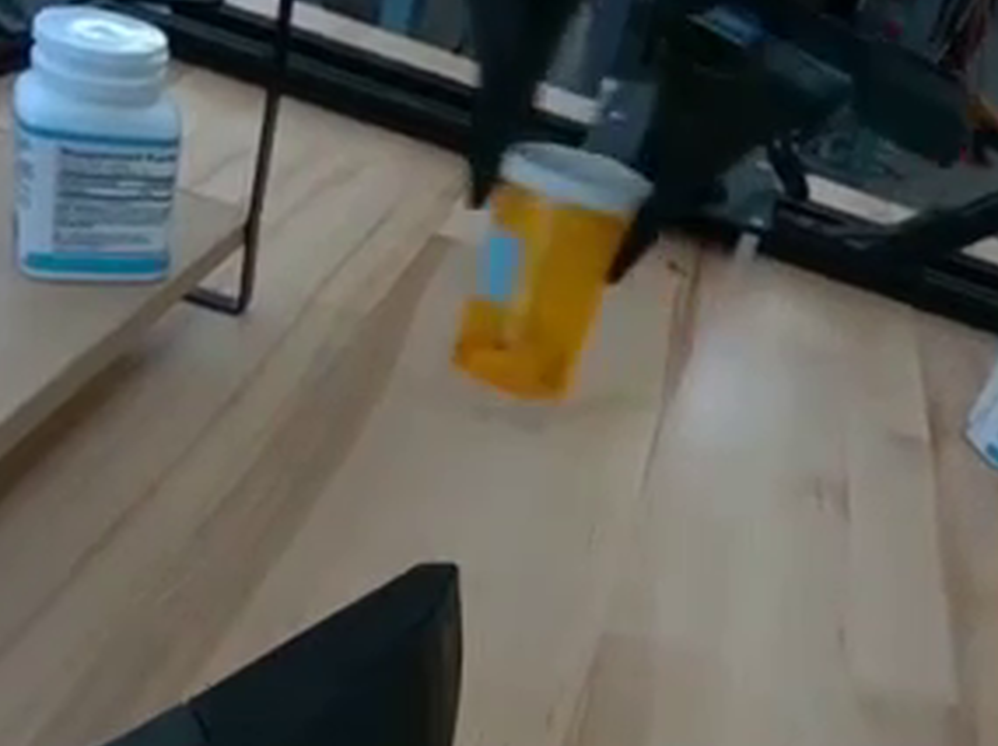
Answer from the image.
Find the true width of the orange bottle @ <569, 194>.
1: 5.7 centimetres
2: 3.7 centimetres
2: 3.7 centimetres
Guess the length of the orange bottle @ <569, 194>.
1: 7.4 centimetres
2: 11.5 centimetres
3: 4.8 centimetres
1: 7.4 centimetres
What's the distance from my viewpoint to the orange bottle @ <569, 194>?
1: 10.8 centimetres
2: 18.7 centimetres
3: 32.4 centimetres
4: 6.2 centimetres
3: 32.4 centimetres
